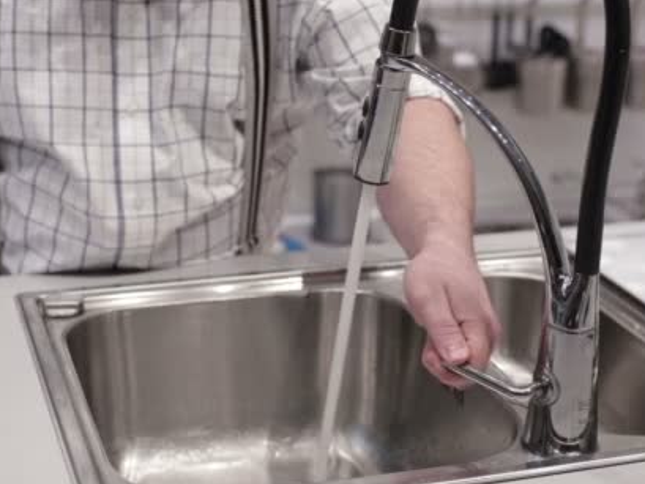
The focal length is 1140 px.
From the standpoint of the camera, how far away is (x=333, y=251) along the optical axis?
3.82 ft

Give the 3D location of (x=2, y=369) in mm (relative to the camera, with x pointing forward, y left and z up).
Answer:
(894, 251, -100)

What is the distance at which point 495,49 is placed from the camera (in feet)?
7.77

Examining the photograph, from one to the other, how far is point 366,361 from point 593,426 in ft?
1.11

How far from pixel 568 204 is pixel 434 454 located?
1.55m

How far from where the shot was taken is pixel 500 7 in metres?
2.36

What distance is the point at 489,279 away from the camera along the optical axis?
112 centimetres

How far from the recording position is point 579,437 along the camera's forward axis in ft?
2.61

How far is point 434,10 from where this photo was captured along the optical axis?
92.0 inches

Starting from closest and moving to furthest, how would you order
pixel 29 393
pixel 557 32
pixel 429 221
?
pixel 29 393 → pixel 429 221 → pixel 557 32

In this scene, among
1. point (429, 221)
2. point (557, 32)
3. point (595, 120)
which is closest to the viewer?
point (595, 120)

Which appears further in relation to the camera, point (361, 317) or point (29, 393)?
point (361, 317)

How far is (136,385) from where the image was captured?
1046 millimetres

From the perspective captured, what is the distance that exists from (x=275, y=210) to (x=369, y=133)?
57 cm

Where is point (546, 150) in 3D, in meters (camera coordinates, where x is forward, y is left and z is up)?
(2.54, -0.50, 0.20)

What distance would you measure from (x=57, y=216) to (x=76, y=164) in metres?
0.06

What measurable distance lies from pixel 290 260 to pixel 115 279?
0.17 metres

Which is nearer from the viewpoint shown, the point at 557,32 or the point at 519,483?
the point at 519,483

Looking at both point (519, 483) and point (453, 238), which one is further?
point (453, 238)

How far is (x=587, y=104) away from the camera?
92.4 inches

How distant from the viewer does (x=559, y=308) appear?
0.78 m

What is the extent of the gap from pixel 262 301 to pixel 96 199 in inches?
7.5

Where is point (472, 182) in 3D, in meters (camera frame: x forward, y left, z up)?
(1.12, -0.15, 0.06)
